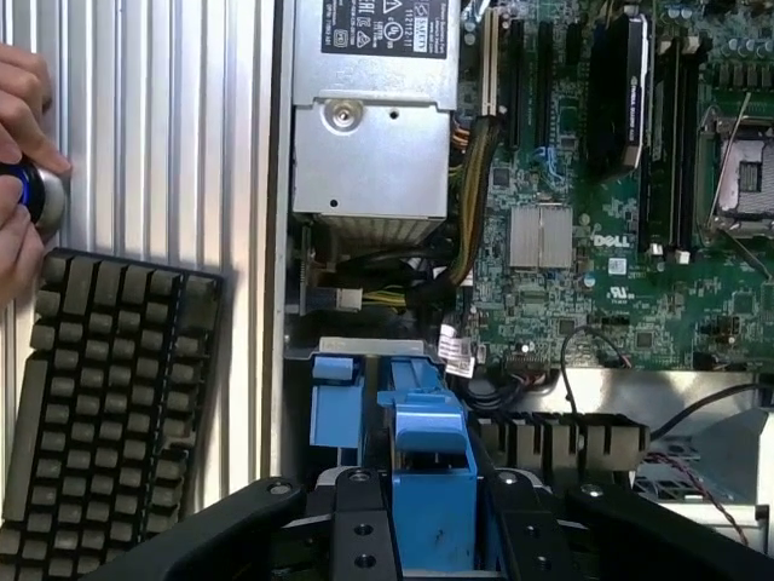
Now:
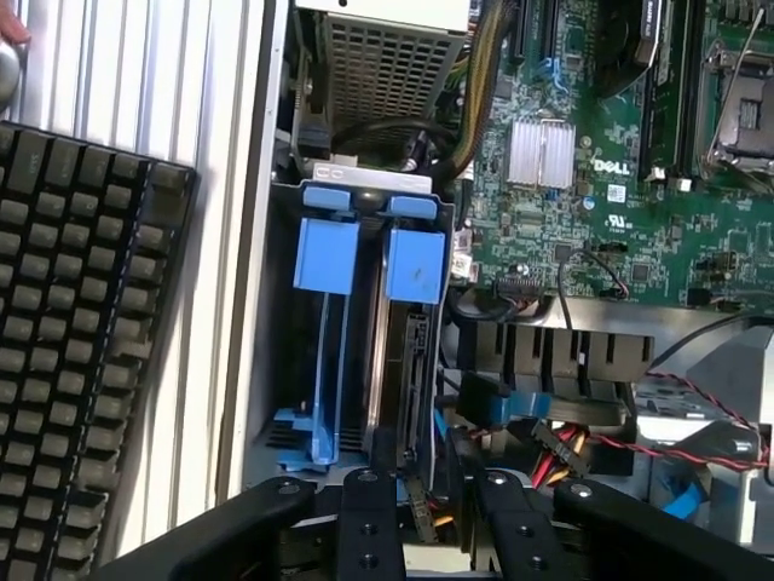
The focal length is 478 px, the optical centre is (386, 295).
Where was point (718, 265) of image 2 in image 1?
[722, 329]
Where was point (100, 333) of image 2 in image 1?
[152, 431]
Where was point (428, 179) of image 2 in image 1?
[420, 341]
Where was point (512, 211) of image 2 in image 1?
[515, 292]
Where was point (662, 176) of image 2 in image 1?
[660, 252]
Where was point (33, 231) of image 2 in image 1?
[88, 347]
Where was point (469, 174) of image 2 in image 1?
[469, 281]
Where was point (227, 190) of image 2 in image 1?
[252, 287]
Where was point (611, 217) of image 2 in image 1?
[613, 289]
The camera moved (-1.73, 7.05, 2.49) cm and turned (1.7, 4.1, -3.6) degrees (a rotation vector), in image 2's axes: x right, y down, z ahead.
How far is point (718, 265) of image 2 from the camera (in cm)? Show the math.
In image 1: (722, 329)
Lens distortion: small
With the camera's turn undone = (722, 329) rotated by (-1.7, -4.1, 3.6) degrees = (671, 361)
Parallax in y = 361 - 265 = 96 px
Pixels from centre = 361 - 295 = 66 px
Depth = (focal length * move down - pixels from centre * move ahead) / parallax = (478 * 7.05 - 66 * 2.49) / 96 = (3369.9 - 164.34) / 96 = 3205.56 / 96 = 33.4 cm
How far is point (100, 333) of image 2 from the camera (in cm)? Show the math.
In image 1: (152, 431)
Lens distortion: small
With the camera's turn undone = (152, 431) rotated by (-1.7, -4.1, 3.6) degrees = (97, 435)
Parallax in y = 435 - 333 = 102 px
Pixels from centre = 435 - 295 = 140 px
Depth = (focal length * move down - pixels from centre * move ahead) / parallax = (478 * 7.05 - 140 * 2.49) / 102 = (3369.9 - 348.6) / 102 = 3021.3 / 102 = 29.6 cm
